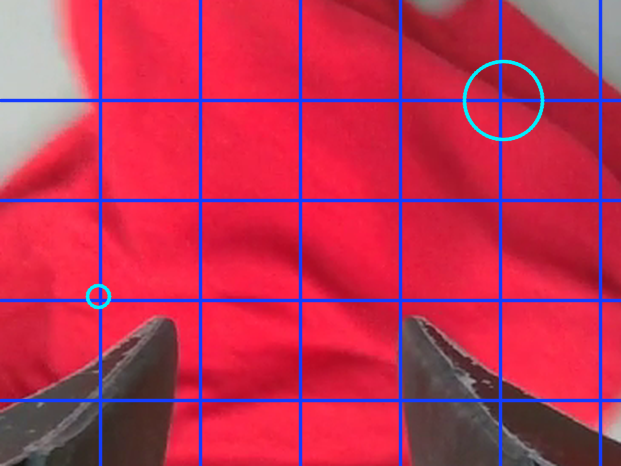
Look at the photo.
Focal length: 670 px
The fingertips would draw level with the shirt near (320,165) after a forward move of 134 mm.
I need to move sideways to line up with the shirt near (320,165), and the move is 12 mm right.
